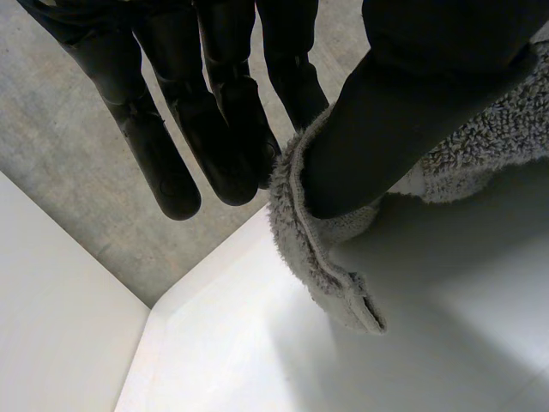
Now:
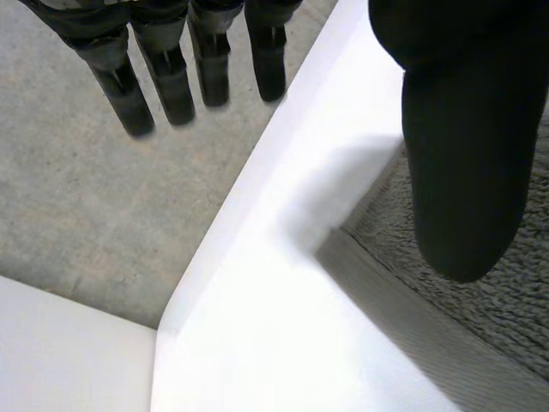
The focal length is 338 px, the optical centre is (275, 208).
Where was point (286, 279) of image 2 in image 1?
[273, 288]
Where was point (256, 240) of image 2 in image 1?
[259, 259]
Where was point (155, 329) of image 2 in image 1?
[150, 308]
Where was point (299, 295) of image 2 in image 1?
[278, 299]
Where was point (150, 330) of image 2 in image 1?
[145, 308]
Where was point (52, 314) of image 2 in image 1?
[81, 264]
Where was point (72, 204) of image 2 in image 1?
[127, 186]
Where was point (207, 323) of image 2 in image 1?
[202, 308]
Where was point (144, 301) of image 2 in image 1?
[149, 282]
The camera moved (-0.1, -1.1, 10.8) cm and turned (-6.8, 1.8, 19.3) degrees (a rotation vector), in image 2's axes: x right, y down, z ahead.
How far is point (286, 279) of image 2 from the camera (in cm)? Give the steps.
In image 1: (273, 288)
Lens distortion: small
Without the rotation = (273, 288) rotated by (6.8, -1.8, -19.3) degrees = (282, 245)
Shift in y = 245 - 279 = -34 px
Pixels from centre = 245 - 208 = 37 px
Depth = (focal length × move down - pixels from centre × move ahead) / shift = (338 × (-1.1) - 37 × 10.8) / (-34) = (-371.8 - 399.6) / (-34) = -771.4 / (-34) = 22.7 cm
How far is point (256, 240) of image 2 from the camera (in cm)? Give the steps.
In image 1: (259, 259)
Lens distortion: small
Without the rotation = (259, 259) rotated by (6.8, -1.8, -19.3) degrees = (260, 223)
Shift in y = 223 - 240 = -17 px
Pixels from centre = 223 - 208 = 15 px
Depth = (focal length × move down - pixels from centre × move ahead) / shift = (338 × (-1.1) - 15 × 10.8) / (-17) = (-371.8 - 162) / (-17) = -533.8 / (-17) = 31.4 cm
